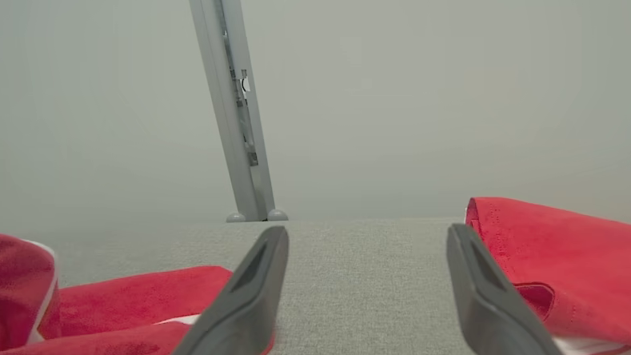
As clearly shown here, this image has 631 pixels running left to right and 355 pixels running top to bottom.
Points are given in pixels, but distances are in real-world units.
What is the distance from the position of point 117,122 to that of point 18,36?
0.652 feet

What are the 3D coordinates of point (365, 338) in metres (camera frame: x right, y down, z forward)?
(0.033, 0.108, 0.257)

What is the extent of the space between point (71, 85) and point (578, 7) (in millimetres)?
817

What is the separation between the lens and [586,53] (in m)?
0.560

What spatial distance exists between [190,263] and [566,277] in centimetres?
31.3

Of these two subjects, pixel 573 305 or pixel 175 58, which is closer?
pixel 573 305

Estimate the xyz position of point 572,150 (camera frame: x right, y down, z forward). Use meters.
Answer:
(0.425, -0.046, 0.613)

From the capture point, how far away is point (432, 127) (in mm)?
649

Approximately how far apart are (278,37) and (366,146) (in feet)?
0.736

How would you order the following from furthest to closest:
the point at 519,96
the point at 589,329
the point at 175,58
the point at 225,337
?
the point at 175,58 > the point at 519,96 > the point at 589,329 > the point at 225,337

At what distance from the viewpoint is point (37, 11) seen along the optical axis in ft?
2.239

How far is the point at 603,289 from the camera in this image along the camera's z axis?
237 mm

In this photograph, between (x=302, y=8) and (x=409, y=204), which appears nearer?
(x=302, y=8)

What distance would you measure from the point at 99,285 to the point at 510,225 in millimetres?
317

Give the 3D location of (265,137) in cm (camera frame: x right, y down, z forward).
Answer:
(-8.7, -7.1, 71.7)

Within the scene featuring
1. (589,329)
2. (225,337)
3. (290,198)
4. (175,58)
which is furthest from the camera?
(290,198)

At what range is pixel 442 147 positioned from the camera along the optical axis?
2.157ft

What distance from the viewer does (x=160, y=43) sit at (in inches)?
26.53

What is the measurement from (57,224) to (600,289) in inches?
36.13

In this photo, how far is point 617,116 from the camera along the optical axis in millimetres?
579

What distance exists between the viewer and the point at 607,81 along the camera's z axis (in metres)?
0.567

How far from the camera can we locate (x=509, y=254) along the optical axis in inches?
11.31

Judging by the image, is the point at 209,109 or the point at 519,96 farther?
the point at 209,109
